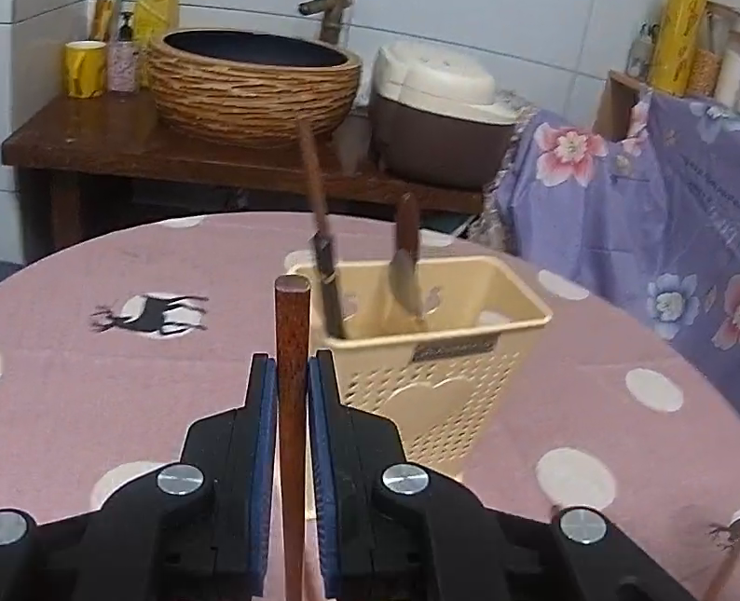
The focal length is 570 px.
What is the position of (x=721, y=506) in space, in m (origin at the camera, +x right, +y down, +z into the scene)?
(0.316, 0.191, 0.416)

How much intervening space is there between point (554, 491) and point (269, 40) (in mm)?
995

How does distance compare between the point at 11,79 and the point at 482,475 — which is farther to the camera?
the point at 11,79

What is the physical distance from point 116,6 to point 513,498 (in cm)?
114.2

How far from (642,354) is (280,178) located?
56.8cm

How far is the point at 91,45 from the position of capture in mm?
952

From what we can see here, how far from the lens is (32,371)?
1.287 ft

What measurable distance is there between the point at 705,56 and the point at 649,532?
1.160 metres

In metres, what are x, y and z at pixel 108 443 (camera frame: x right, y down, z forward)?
(-0.179, 0.105, 0.363)

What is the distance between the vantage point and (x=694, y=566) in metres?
0.361

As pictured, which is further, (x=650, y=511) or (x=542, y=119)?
(x=542, y=119)

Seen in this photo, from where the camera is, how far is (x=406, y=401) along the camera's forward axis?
313 mm

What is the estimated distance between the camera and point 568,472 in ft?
1.425

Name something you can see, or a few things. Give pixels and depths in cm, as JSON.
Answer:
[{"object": "cream utensil basket", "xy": [430, 354], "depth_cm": 29.5}, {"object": "woven basin", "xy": [254, 84], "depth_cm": 78.9}, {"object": "brown wooden chopstick", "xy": [291, 334], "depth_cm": 11.8}, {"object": "pink dotted table", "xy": [31, 436], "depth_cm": 34.4}, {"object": "rice cooker", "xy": [441, 119], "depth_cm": 80.7}]

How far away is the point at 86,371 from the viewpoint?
16.19 inches

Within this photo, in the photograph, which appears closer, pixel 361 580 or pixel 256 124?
pixel 361 580

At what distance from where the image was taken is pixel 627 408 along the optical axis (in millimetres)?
516

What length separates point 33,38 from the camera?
77.8cm
